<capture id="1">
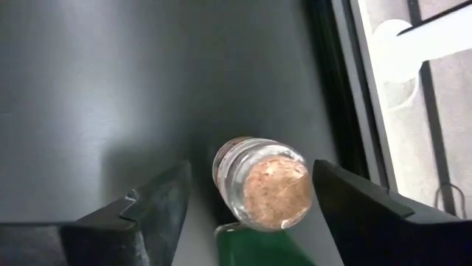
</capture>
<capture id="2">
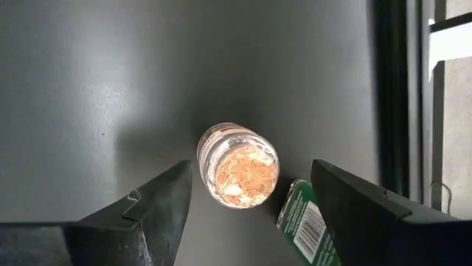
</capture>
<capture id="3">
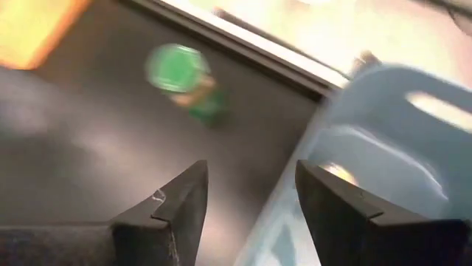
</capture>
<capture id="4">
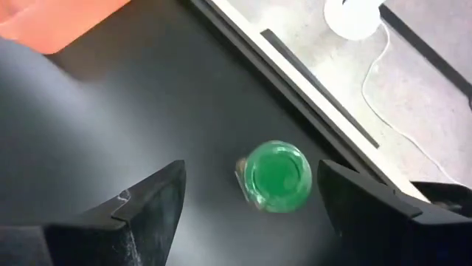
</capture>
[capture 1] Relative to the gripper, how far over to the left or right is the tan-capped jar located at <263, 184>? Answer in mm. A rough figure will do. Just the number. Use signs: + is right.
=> 2
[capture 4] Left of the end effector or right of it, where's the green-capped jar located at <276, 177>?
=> right
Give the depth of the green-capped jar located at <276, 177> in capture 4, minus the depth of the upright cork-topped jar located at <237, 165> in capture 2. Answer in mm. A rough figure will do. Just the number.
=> 46
